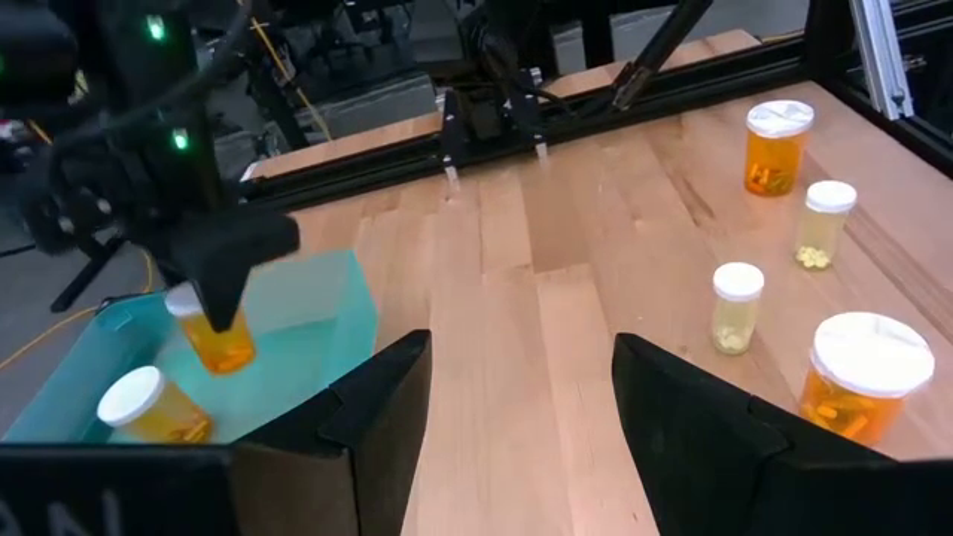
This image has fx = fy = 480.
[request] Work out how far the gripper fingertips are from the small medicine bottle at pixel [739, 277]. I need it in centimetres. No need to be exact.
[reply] 22 centimetres
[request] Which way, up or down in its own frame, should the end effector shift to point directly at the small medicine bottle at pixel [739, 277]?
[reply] Down
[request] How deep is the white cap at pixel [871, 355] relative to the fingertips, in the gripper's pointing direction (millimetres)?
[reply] 101 millimetres
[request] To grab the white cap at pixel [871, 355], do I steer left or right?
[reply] Right
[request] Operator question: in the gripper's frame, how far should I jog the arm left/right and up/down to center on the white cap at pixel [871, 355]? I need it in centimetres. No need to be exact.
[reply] 17 centimetres to the right, 6 centimetres down
